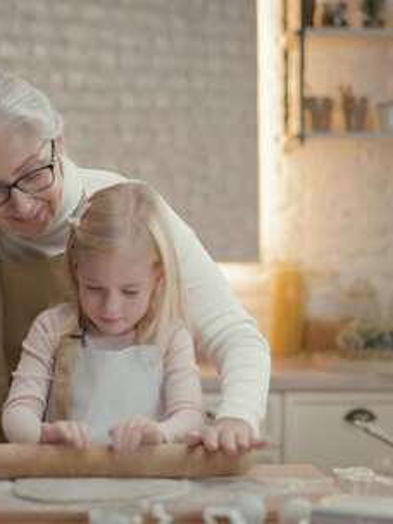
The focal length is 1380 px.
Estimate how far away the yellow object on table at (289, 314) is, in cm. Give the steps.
Edge pixels: (287, 261), (287, 357)
Physical size ~ 34.4 cm
Apparent size = 357 - 261 = 96 px
Depth = focal length * physical size / apparent size = 1380 * 34.4 / 96 = 494.5 cm
